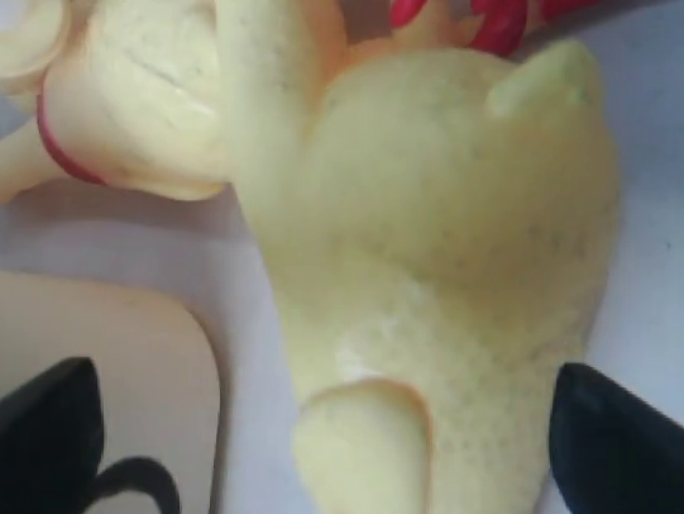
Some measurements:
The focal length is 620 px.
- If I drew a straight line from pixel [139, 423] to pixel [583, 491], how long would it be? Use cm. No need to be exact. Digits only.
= 16
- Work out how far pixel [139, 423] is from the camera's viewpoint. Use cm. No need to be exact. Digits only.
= 22
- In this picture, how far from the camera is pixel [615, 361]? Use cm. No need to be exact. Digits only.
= 19
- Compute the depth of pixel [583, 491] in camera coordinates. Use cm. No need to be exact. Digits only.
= 11
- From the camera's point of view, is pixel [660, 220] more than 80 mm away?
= yes
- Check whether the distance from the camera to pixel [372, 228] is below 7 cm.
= no
